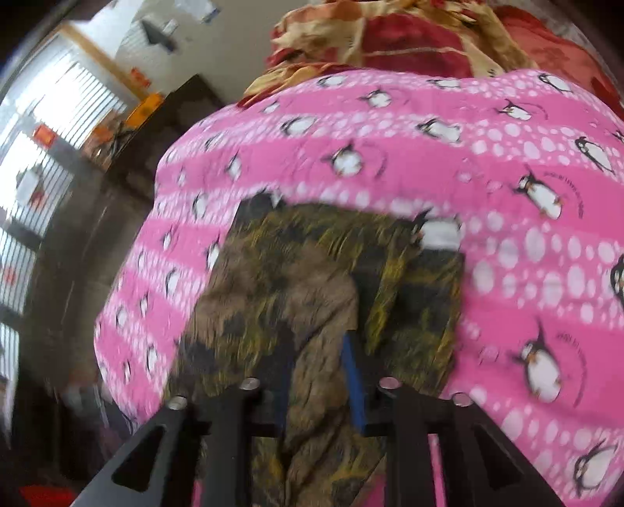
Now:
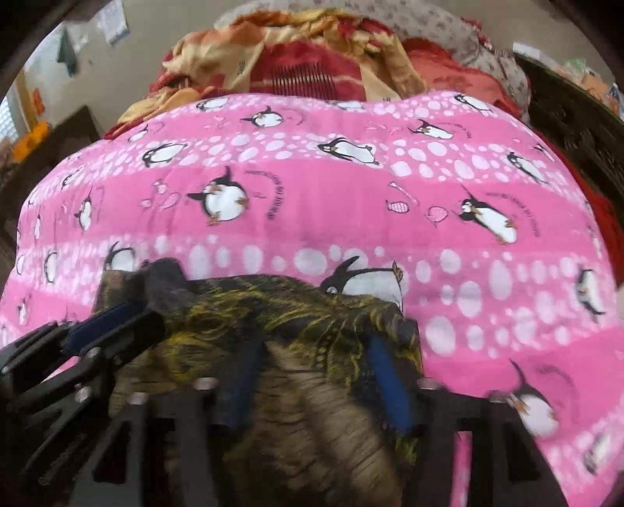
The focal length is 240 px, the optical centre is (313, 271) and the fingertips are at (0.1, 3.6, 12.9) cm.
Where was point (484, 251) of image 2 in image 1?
[526, 219]
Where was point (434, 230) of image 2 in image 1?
[488, 197]
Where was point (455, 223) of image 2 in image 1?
[507, 193]
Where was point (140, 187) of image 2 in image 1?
[282, 151]
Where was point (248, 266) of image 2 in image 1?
[359, 205]
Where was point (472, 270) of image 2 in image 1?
[513, 231]
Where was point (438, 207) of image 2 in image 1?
[497, 180]
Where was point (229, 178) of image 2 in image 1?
[351, 148]
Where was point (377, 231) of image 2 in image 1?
[447, 193]
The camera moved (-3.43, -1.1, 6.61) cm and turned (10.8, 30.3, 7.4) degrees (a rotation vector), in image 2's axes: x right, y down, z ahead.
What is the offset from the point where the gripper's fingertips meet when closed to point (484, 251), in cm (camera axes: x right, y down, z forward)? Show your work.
Match in image 1: (526, 219)
Lens distortion: too large to triangulate
Depth by eye ~ 11.7 cm
Right of the camera ~ 10.3 cm
Down from the camera ~ -1.2 cm
From the fingertips = (right, down, depth) - fingertips = (10.3, -1.2, 11.7) - (0.1, 3.6, 12.9) = (10.2, -4.8, -1.2) cm
If I closed now, would that point be between the fingertips? no
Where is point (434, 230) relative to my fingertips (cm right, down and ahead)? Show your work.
Match in image 1: (488, 197)
Lens distortion: too large to triangulate
Depth by eye ~ 12.8 cm
Right of the camera ~ 7.1 cm
Down from the camera ~ -2.4 cm
From the fingertips = (right, down, depth) - fingertips = (7.1, -2.4, 12.8) - (0.1, 3.6, 12.9) = (7.0, -6.0, -0.1) cm
If I closed now, would that point be between the fingertips? no
